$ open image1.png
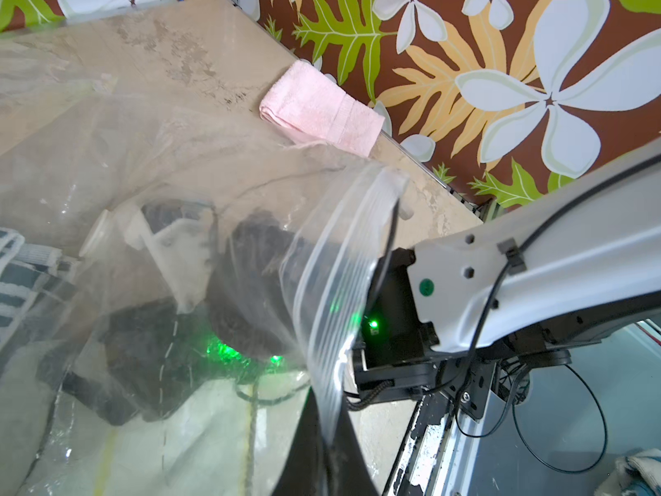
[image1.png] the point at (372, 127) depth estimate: 50.2 cm
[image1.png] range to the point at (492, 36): 43.7 cm
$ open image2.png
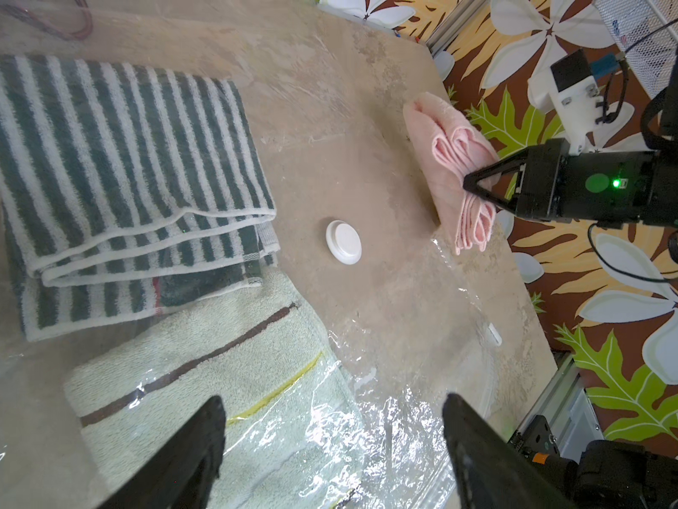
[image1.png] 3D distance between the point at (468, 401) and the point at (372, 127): 42.8 cm
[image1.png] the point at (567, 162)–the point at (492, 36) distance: 23.8 cm
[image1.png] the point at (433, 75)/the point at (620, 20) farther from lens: the point at (433, 75)
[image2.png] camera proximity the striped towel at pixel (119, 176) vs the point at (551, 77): the striped towel at pixel (119, 176)
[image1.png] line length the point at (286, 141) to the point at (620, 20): 47.2 cm
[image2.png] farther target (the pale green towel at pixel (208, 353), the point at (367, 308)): the point at (367, 308)
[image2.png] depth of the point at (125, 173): 21.9 cm
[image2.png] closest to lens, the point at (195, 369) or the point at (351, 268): the point at (195, 369)
